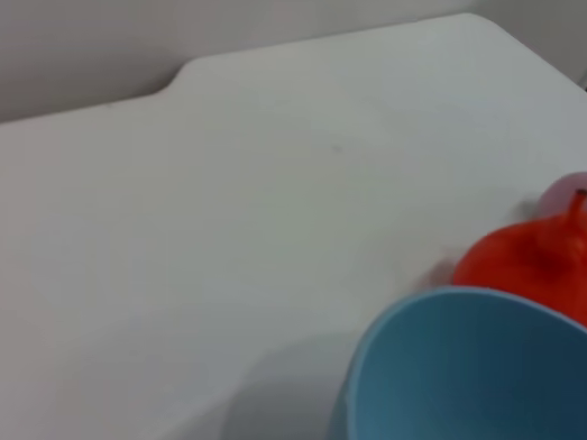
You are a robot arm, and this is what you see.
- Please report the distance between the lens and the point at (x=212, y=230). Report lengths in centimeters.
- Maybe 32.6 cm.
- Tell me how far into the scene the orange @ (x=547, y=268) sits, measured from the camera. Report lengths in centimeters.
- I'd say 33.5 cm.
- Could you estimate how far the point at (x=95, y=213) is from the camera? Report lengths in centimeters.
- I'd estimate 30.4 cm.
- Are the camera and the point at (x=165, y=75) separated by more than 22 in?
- No
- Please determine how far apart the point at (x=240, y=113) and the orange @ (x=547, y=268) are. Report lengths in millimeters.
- The distance is about 187 mm.
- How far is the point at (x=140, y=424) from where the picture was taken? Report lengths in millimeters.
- Depth: 244 mm.
